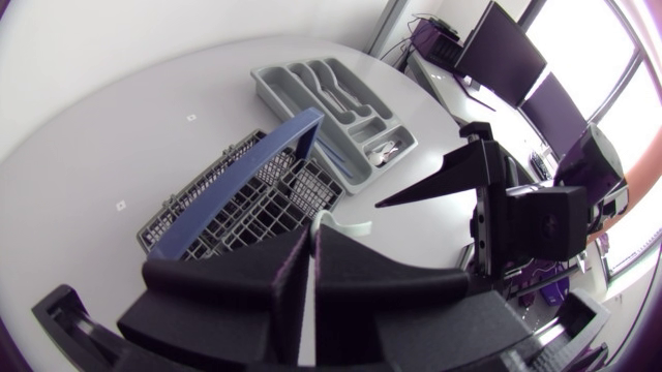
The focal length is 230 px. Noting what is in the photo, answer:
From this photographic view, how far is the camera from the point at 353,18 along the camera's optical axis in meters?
0.991

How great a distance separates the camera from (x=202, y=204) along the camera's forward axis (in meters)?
0.138

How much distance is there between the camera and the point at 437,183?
0.448 ft

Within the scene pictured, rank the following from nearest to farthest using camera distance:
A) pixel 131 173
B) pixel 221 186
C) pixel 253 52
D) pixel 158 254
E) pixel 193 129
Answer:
pixel 158 254, pixel 221 186, pixel 131 173, pixel 193 129, pixel 253 52

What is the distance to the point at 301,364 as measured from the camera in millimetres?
251

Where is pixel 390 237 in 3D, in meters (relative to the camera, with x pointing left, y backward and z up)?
(-0.133, -0.423, -0.132)

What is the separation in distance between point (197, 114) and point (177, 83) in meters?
0.133

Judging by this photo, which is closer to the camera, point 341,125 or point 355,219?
point 355,219

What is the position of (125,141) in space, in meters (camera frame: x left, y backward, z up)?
(0.392, -0.347, 0.055)

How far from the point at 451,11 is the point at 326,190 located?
2.157 metres

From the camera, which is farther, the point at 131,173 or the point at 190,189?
the point at 131,173

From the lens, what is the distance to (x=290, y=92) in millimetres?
543

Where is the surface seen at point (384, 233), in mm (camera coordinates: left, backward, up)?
(-120, -425, -123)

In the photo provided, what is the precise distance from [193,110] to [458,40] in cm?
139.4

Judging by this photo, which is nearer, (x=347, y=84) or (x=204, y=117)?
(x=204, y=117)

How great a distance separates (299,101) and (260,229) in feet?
1.209

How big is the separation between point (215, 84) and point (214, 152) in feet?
0.703

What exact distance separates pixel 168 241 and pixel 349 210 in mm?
345

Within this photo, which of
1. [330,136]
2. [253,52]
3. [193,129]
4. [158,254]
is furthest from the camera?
[253,52]

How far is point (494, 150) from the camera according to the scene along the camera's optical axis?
130 mm

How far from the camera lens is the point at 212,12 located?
20.16 inches

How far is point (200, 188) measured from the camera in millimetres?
238

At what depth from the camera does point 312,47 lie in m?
0.770
